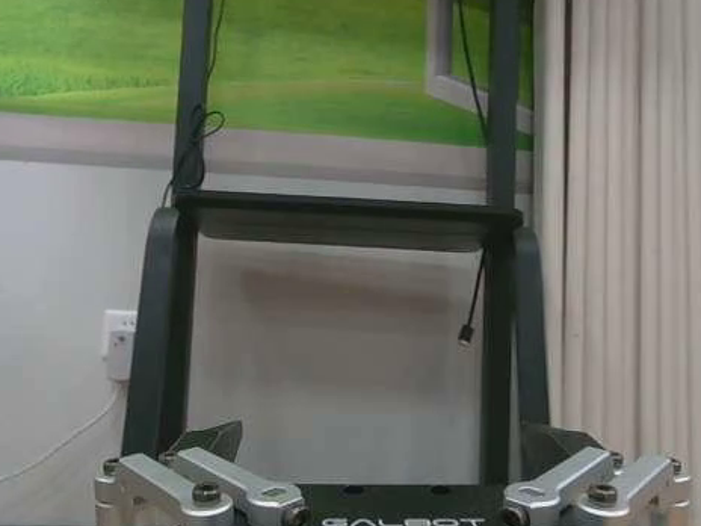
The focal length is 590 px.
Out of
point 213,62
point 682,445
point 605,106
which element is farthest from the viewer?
point 213,62

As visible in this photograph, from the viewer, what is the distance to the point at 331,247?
1.08 m

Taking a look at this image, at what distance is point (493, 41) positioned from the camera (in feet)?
3.39

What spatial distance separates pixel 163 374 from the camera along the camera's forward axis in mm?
771

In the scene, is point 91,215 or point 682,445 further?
point 91,215

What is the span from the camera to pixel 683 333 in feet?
3.20

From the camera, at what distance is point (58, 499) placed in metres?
0.98

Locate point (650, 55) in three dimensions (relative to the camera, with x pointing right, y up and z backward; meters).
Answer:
(0.523, 0.362, -1.043)

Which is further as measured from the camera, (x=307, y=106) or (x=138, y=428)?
(x=307, y=106)

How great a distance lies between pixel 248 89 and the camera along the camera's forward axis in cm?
110.3

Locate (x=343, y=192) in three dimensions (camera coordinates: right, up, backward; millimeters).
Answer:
(-13, 128, -1098)

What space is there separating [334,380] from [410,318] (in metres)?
0.18

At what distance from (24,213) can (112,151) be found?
185mm

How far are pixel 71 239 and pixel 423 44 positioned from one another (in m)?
0.74

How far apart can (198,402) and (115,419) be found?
5.62 inches

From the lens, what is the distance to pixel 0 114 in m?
1.05

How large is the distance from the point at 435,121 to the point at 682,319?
1.829 feet

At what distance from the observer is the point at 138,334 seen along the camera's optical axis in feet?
2.54

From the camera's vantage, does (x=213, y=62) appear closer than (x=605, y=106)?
No

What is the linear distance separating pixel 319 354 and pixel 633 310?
0.54 metres

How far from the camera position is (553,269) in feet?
3.26

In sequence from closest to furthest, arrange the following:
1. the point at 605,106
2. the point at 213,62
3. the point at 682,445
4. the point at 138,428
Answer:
the point at 138,428 < the point at 682,445 < the point at 605,106 < the point at 213,62

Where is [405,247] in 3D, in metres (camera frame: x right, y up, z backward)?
(0.092, 0.026, -0.996)
